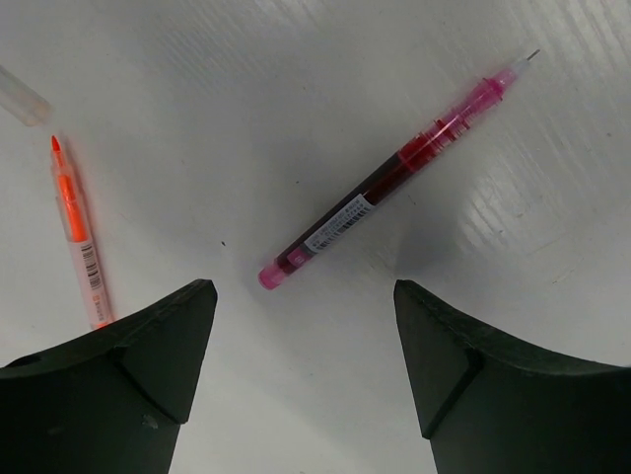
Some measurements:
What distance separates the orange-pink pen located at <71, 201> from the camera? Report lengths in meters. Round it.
0.16 m
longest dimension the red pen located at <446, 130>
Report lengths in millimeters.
126 mm
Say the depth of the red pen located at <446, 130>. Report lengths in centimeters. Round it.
12 cm
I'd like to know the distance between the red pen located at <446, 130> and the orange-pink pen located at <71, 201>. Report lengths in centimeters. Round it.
15 cm
